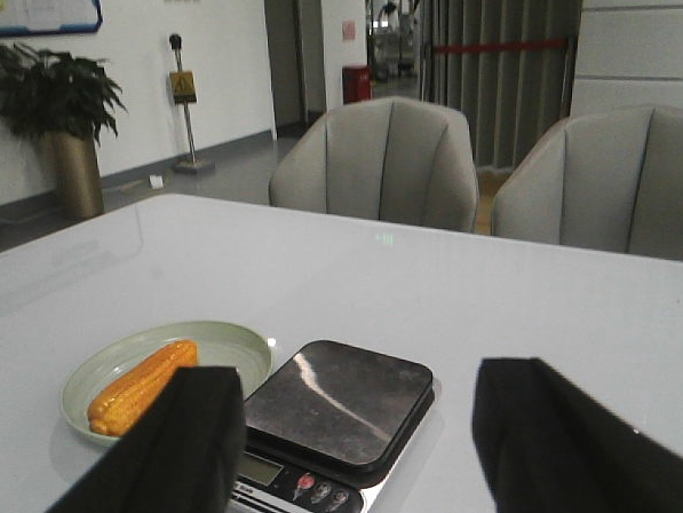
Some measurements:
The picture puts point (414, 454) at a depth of forty-seven centimetres.
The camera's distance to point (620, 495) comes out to seven centimetres.
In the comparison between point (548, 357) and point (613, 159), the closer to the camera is point (548, 357).
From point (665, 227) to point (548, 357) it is sixty-one centimetres.
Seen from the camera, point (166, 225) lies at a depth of one hundred five centimetres.
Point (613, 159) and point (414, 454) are eighty-five centimetres apart.
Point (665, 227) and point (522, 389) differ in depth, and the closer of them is point (522, 389).
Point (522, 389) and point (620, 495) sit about three centimetres from each other.
